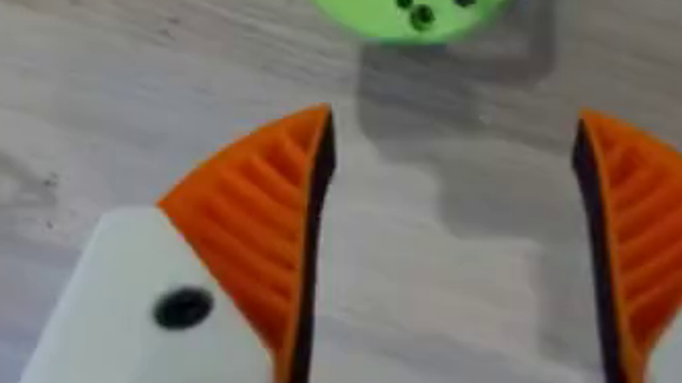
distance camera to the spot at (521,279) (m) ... 0.312
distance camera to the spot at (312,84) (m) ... 0.305
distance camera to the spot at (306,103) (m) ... 0.308
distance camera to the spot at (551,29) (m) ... 0.274
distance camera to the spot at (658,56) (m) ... 0.268
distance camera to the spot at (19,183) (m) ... 0.353
